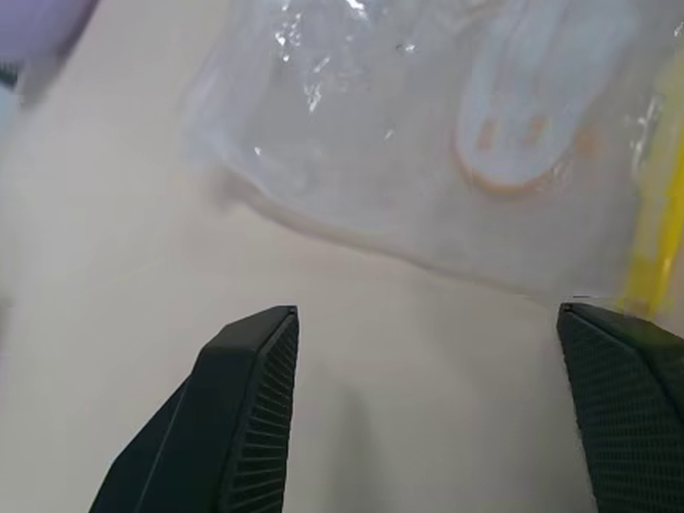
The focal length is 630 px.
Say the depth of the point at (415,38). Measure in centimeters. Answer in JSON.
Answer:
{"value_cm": 14.8}
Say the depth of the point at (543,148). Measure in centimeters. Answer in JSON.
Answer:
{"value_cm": 11.2}
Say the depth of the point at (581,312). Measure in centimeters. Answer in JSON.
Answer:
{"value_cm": 9.4}
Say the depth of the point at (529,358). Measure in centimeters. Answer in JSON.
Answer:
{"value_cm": 9.8}
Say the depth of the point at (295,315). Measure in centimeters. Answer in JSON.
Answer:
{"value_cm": 10.4}
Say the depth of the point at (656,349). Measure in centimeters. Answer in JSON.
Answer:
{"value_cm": 7.4}
